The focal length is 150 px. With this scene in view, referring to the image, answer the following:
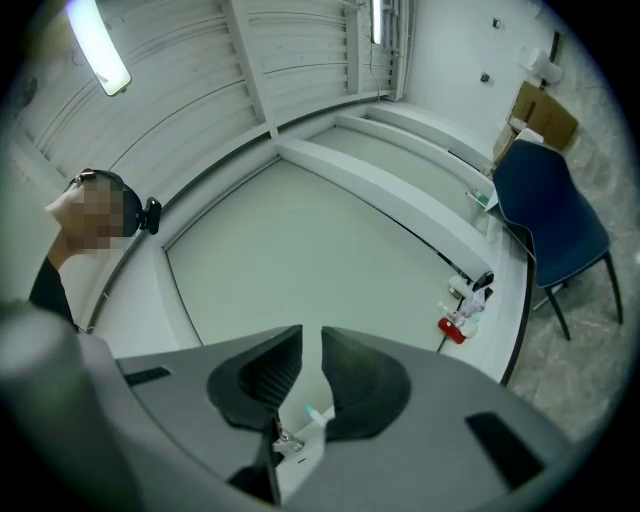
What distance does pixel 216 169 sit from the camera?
4.029ft

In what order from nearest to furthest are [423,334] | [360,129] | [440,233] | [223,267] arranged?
1. [423,334]
2. [440,233]
3. [223,267]
4. [360,129]

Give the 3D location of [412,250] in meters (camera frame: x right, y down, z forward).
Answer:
(0.645, -0.022, 0.896)

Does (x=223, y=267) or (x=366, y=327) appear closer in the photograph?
(x=366, y=327)

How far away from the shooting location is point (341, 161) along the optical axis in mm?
1079

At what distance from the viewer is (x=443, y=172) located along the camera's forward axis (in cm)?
113.3

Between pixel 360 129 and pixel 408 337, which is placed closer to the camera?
pixel 408 337

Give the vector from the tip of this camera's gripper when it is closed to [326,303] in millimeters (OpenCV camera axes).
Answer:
(71, 219, 697)

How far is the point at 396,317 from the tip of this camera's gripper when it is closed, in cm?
82.5

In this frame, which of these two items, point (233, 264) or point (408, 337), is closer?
point (408, 337)

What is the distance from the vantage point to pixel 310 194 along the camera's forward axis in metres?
1.184

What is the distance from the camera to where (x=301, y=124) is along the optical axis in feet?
4.856

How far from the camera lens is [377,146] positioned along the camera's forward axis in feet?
4.512

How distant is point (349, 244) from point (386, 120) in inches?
90.31

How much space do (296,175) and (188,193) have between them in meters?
1.055

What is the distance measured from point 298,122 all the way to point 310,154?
865 millimetres

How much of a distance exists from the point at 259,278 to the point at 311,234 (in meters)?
0.442

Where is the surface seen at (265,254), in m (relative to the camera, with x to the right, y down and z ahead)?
(-0.326, 0.004, 0.974)

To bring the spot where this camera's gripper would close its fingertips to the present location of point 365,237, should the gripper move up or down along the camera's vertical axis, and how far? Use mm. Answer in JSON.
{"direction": "up", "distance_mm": 161}

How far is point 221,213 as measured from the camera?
3.968 ft

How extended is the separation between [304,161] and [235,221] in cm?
81.8

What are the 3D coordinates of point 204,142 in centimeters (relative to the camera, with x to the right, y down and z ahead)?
(-106.0, -107.3, 106.2)

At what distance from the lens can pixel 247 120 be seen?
3.973ft

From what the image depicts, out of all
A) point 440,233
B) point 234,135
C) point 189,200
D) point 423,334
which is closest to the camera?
point 423,334

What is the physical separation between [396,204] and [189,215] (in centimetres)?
173.5

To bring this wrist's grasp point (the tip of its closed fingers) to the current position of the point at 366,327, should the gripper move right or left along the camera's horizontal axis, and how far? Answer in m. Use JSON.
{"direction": "right", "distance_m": 0.279}

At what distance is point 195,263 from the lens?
3.308 ft
